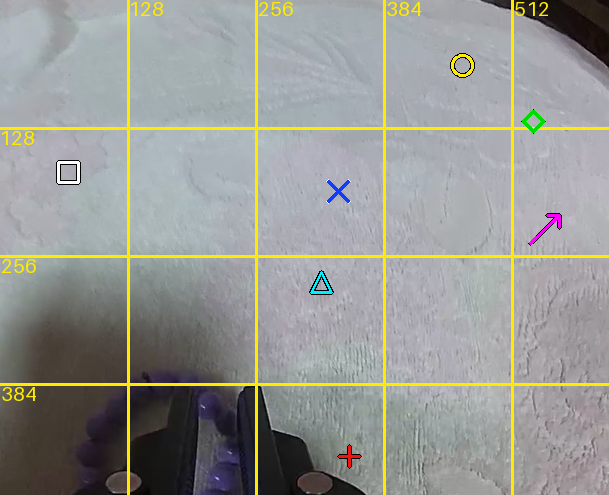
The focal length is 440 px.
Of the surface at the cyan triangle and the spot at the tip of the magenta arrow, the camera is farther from the spot at the tip of the magenta arrow.
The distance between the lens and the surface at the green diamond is 0.290 meters.
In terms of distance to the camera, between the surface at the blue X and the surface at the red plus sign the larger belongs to the surface at the blue X.
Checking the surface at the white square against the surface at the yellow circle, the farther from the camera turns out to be the surface at the yellow circle.
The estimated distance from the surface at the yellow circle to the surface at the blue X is 0.214 meters.
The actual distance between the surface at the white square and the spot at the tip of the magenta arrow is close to 0.279 meters.
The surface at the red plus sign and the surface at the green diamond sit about 0.274 meters from each other.
